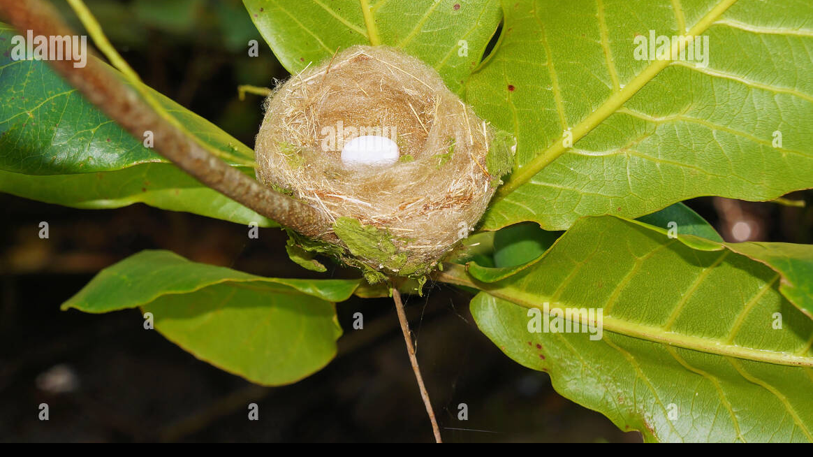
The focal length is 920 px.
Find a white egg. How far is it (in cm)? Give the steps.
Position in the image: (369, 151)
Endpoints: (340, 154), (399, 150)
Size in pixels = √((399 − 340)² + (154 − 150)²) = 59 px
Real size ≈ 1.6 cm
Distance = focal length × real size / size in pixels = 920 × 1.6 / 59 = 24.9 cm
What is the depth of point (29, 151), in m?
0.180
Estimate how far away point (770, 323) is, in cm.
17.3
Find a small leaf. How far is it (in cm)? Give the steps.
Position in the image: (179, 280)
Endpoints: (62, 305), (356, 280)
Size in pixels = √((356 − 62)² + (305 − 280)²) = 295 px
Real size ≈ 6.1 cm
Distance = focal length × real size / size in pixels = 920 × 6.1 / 295 = 19.0 cm
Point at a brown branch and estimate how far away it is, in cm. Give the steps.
Position in the image: (416, 364)
Endpoints: (392, 288), (438, 442)
Size in pixels = √((438 − 392)² + (442 − 288)²) = 161 px
Real size ≈ 3.3 cm
Distance = focal length × real size / size in pixels = 920 × 3.3 / 161 = 18.9 cm
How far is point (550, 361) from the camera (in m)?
0.191
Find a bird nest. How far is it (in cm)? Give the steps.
Position in the image: (388, 189)
Endpoints: (272, 94), (480, 214)
Size in pixels = √((480 − 272)² + (214 − 94)²) = 240 px
Real size ≈ 5.4 cm
Distance = focal length × real size / size in pixels = 920 × 5.4 / 240 = 20.7 cm
